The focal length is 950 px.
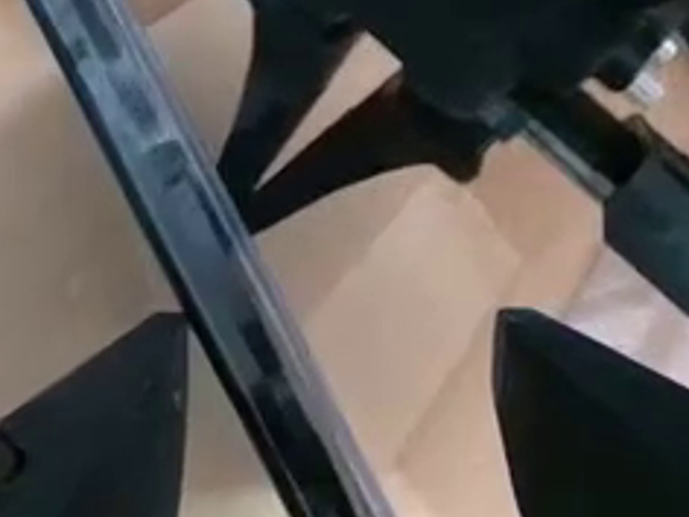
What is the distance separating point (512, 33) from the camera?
16.2 centimetres

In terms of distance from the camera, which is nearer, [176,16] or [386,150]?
[386,150]

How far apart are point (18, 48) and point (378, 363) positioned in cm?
13.9

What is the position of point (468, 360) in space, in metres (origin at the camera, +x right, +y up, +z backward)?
(0.039, -0.033, -0.317)

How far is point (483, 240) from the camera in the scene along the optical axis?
34.0cm

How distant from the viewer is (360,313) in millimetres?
292

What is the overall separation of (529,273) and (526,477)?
26.0 centimetres

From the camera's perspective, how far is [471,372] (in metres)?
0.317

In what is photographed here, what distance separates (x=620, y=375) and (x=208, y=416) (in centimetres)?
17.4

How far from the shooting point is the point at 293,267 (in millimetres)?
279

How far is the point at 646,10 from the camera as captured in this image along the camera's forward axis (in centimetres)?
15.8

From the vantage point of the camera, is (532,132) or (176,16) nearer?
(532,132)

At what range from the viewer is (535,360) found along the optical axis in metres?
0.093

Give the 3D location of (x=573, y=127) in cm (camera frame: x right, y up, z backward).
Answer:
(5.3, 3.1, -22.8)

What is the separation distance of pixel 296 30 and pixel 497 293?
14.5cm

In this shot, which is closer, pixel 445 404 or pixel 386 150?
pixel 386 150

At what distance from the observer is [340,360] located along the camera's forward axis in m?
0.281

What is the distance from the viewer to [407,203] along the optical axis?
0.319m

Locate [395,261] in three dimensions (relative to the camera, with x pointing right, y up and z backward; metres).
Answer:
(0.015, -0.001, -0.308)

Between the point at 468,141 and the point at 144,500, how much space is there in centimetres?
15.6

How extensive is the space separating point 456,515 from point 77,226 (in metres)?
0.145
